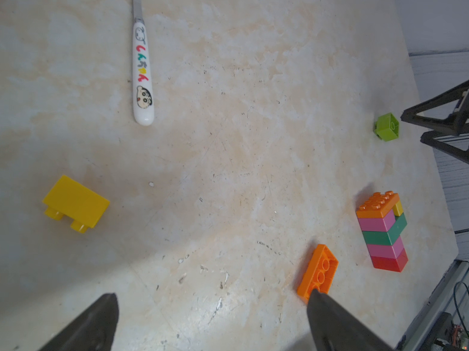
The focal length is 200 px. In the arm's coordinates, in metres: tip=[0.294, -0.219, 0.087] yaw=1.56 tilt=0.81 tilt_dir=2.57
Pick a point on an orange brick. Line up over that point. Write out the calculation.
Orange brick: pixel (377, 206)
Spot straight below the gripper: (163, 271)
Gap right in the picture: about 0.284 m
Gap up in the picture: about 0.056 m
Picture right, in the arm's axes = (cos(yaw), sin(yaw)) = (cos(1.56), sin(1.56)) = (0.011, 1.000)
Picture up, in the arm's axes = (-sin(yaw), cos(yaw)) = (-1.000, 0.011)
Move = gap right * picture right + gap up * picture up = 0.284 * (0.011, 1.000) + 0.056 * (-1.000, 0.011) = (-0.053, 0.285) m
Target = tip + move = (0.294, -0.219) + (-0.053, 0.285) = (0.241, 0.066) m
Distance to move = sqrt((-0.053)^2 + 0.285^2) = 0.290 m
Lined up before the move (within 0.02 m)? 0.290 >= 0.02, so no
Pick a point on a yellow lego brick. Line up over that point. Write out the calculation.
Yellow lego brick: pixel (70, 200)
Spot straight below the gripper: (163, 271)
Gap right in the picture: about -0.065 m
Gap up in the picture: about 0.047 m
Picture right, in the arm's axes = (cos(yaw), sin(yaw)) = (cos(1.56), sin(1.56)) = (0.011, 1.000)
Picture up, in the arm's axes = (-sin(yaw), cos(yaw)) = (-1.000, 0.011)
Move = gap right * picture right + gap up * picture up = -0.065 * (0.011, 1.000) + 0.047 * (-1.000, 0.011) = (-0.048, -0.064) m
Target = tip + move = (0.294, -0.219) + (-0.048, -0.064) = (0.246, -0.283) m
Distance to move = sqrt((-0.048)^2 + (-0.064)^2) = 0.080 m
Lined up before the move (within 0.02 m)? 0.080 >= 0.02, so no
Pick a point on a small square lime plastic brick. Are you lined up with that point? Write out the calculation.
Small square lime plastic brick: pixel (387, 123)
Spot straight below the gripper: (163, 271)
Gap right in the picture: about 0.363 m
Gap up in the picture: about 0.189 m
Picture right, in the arm's axes = (cos(yaw), sin(yaw)) = (cos(1.56), sin(1.56)) = (0.011, 1.000)
Picture up, in the arm's axes = (-sin(yaw), cos(yaw)) = (-1.000, 0.011)
Move = gap right * picture right + gap up * picture up = 0.363 * (0.011, 1.000) + 0.189 * (-1.000, 0.011) = (-0.185, 0.365) m
Target = tip + move = (0.294, -0.219) + (-0.185, 0.365) = (0.109, 0.146) m
Distance to move = sqrt((-0.185)^2 + 0.365^2) = 0.409 m
Lined up (within 0.02 m)? 0.409 >= 0.02, so no
